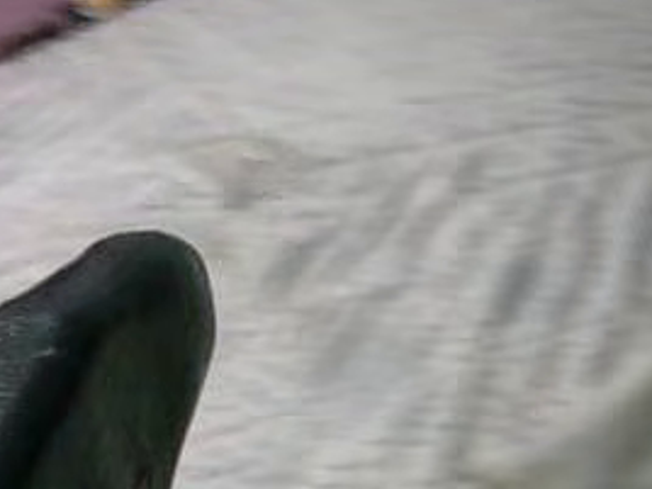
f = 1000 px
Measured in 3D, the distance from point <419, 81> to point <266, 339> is 454 mm.
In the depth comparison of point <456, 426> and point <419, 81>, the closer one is point <456, 426>.
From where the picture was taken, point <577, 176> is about 754 mm away.
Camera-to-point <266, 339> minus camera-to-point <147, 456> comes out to 491 mm.
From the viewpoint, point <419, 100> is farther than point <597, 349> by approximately 362 mm.
